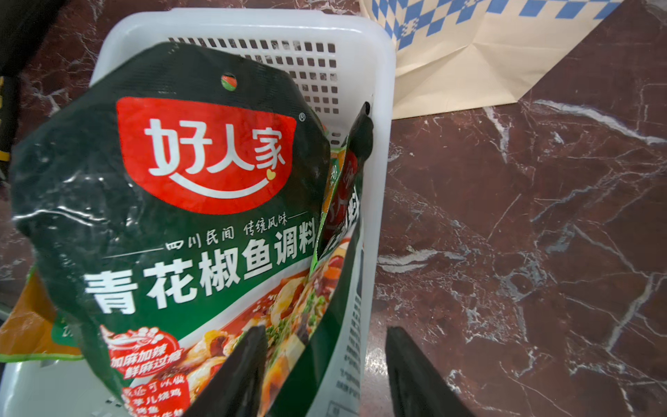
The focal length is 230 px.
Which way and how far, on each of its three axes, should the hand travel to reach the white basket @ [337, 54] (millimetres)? right: 6, up: 107, forward: 177
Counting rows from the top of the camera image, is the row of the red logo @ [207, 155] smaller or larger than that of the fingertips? smaller
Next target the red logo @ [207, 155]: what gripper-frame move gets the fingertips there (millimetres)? left: 71, up: 51, forward: 71
